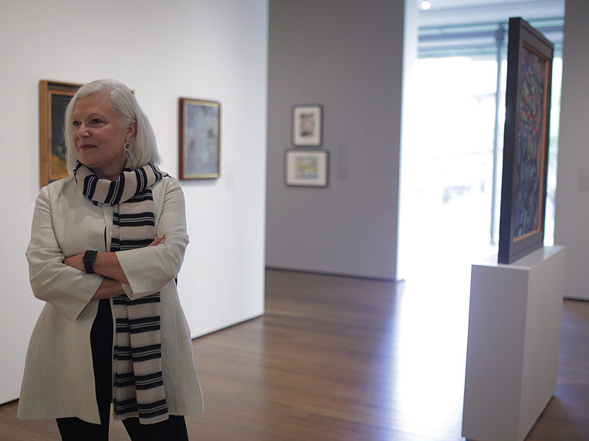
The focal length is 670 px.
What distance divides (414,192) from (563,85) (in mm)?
2417

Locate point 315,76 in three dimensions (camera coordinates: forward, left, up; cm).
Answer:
(892, -27, 190)

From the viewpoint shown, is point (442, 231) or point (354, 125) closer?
point (354, 125)

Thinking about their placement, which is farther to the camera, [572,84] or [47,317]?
[572,84]

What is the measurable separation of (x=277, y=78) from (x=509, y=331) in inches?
247

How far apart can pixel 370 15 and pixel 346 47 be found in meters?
0.48

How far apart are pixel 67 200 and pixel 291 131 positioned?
725 cm

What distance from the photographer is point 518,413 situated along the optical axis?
3604 mm

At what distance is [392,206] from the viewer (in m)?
8.59

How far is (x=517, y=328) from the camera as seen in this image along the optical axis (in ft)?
11.8

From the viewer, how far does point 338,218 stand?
895 centimetres

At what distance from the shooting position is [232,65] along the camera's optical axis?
5994mm

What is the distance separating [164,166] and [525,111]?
2704mm

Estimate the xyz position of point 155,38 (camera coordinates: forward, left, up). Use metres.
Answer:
(5.08, 1.06, 1.39)

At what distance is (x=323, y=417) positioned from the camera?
4.01 meters

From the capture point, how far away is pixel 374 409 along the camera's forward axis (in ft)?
13.7

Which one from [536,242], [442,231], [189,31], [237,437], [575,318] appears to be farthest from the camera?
[442,231]

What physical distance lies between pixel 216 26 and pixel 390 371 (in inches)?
126

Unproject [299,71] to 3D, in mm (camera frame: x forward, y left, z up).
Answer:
(9031, -59, 1999)

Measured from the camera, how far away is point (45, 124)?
409 cm

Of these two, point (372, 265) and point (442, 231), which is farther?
point (442, 231)

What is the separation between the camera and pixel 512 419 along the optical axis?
362cm

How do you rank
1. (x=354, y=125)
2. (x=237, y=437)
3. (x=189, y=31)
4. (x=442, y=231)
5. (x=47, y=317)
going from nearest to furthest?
(x=47, y=317), (x=237, y=437), (x=189, y=31), (x=354, y=125), (x=442, y=231)
